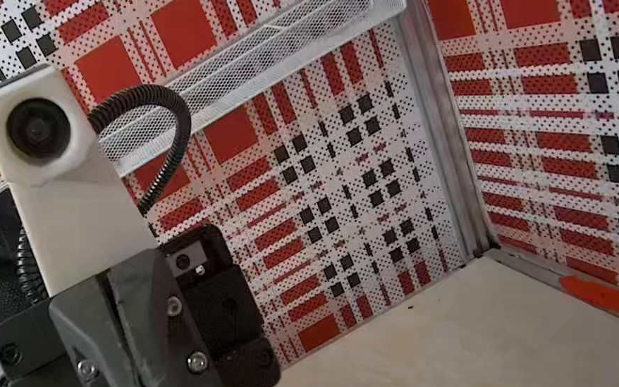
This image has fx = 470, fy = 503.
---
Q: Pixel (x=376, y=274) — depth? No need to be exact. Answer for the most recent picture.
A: 0.84 m, roughly.
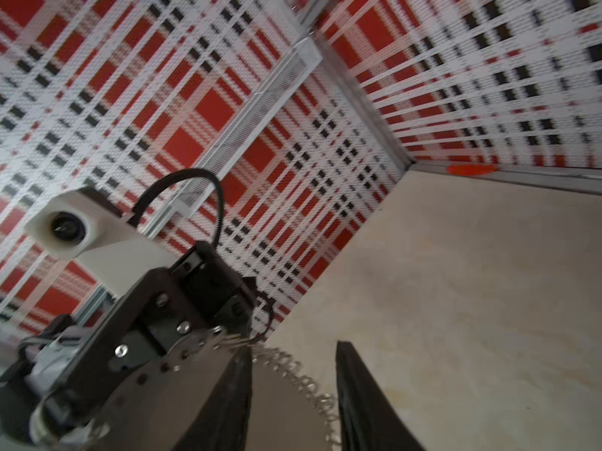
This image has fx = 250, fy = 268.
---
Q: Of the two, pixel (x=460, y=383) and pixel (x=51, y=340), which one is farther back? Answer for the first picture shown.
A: It would be pixel (x=460, y=383).
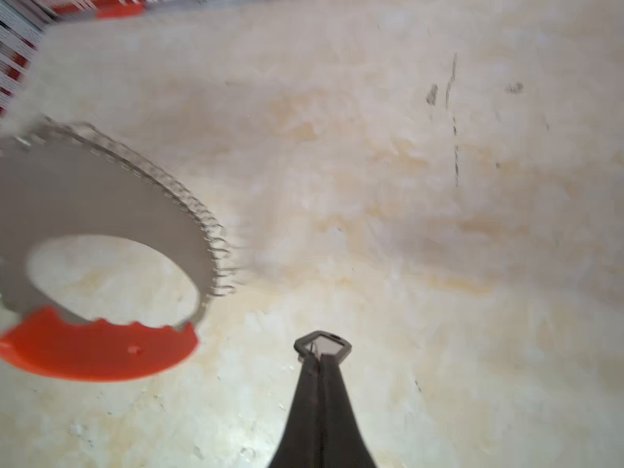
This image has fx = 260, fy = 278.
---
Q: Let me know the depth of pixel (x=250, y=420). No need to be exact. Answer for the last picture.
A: Maybe 0.24 m.
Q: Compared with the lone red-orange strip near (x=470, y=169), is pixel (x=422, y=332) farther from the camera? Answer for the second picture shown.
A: No.
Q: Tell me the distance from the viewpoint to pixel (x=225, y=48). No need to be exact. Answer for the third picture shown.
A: Estimated at 0.37 m.
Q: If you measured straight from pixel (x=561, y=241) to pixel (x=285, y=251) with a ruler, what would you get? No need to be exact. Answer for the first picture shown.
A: Just about 0.36 m.
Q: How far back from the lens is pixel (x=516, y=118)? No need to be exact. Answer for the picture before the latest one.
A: About 0.46 m.
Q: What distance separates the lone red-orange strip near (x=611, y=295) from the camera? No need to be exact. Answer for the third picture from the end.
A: The depth is 0.69 m.
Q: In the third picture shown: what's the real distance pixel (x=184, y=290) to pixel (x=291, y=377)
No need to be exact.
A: Approximately 0.15 m.
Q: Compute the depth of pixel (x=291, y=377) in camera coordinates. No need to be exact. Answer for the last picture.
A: I'd estimate 0.24 m.
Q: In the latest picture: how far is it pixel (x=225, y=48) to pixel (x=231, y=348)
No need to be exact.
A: Roughly 0.37 m.
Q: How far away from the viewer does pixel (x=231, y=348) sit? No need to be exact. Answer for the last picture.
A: 0.27 m or so.
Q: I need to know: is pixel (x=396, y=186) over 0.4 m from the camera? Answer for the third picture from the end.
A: Yes.
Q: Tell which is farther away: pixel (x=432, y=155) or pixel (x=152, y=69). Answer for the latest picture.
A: That would be pixel (x=152, y=69).
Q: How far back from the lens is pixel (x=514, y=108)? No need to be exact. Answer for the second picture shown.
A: Close to 0.44 m.
